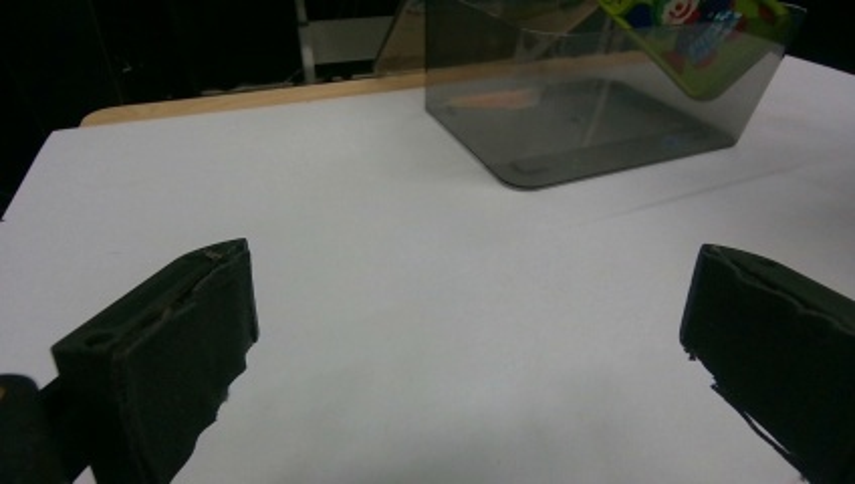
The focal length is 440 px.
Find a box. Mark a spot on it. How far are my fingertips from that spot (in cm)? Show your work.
Where the fingertips would meet: pixel (464, 271), depth ≈ 11.4 cm
Box: pixel (583, 87), depth ≈ 25.6 cm
Ahead = object depth - fingertip depth = 25.6 - 11.4 = 14.2 cm
Right of the fingertips ≈ 8.2 cm
Down from the fingertips ≈ -9.8 cm
Distance = sqrt(ahead^2 + right^2 + down^2) = sqrt(14.2^2 + 8.2^2 + (-9.8)^2) = 19.1 cm
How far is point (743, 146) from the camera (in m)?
0.357
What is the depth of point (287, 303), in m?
0.211
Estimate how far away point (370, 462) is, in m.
0.154
